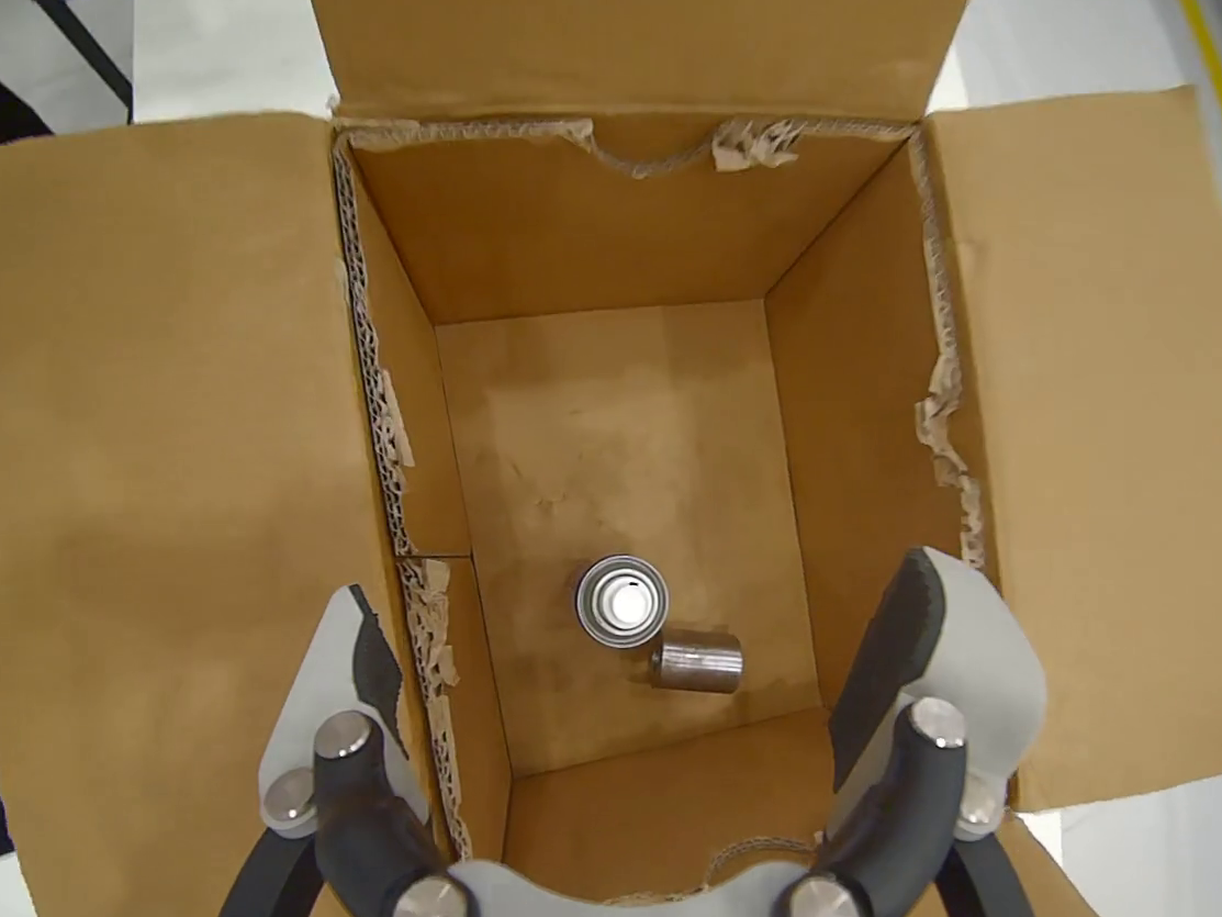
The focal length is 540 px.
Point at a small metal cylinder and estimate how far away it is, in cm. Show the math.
Position in the image: (690, 659)
Edge pixels: (652, 656), (742, 664)
Span in pixels = √((742 − 652)² + (664 − 656)²) = 90 px
Actual span ≈ 5.6 cm
Distance from the camera = focal length × actual span / span in pixels = 540 × 5.6 / 90 = 33.6 cm
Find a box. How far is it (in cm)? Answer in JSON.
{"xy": [626, 256], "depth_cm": 28.8}
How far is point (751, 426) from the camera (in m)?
0.376
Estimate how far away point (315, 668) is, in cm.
9.6
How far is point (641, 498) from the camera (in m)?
0.362
